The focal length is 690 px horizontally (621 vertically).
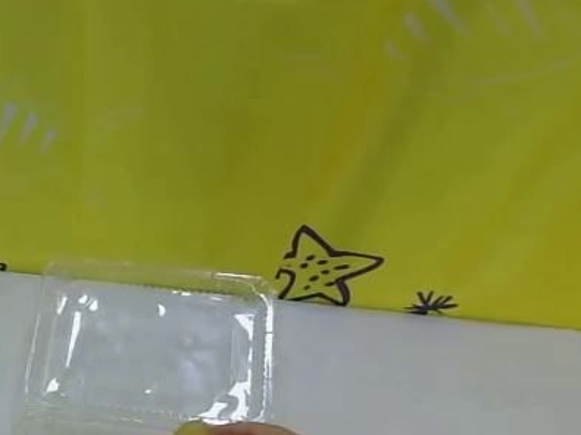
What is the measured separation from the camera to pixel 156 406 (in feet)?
1.58

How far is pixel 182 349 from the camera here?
509mm

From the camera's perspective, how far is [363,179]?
0.57 meters

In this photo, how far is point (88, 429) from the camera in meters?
0.47

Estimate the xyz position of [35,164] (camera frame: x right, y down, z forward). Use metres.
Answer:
(-0.197, -0.051, 0.534)

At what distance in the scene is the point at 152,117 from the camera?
515 millimetres

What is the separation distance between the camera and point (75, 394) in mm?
472

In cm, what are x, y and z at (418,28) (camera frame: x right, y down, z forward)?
(7.1, -12.5, 48.8)

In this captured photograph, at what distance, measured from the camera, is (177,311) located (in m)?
0.52

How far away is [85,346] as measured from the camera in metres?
0.49

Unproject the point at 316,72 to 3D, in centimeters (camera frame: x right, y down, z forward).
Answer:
(1.3, -10.4, 50.0)

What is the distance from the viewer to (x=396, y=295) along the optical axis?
652 millimetres
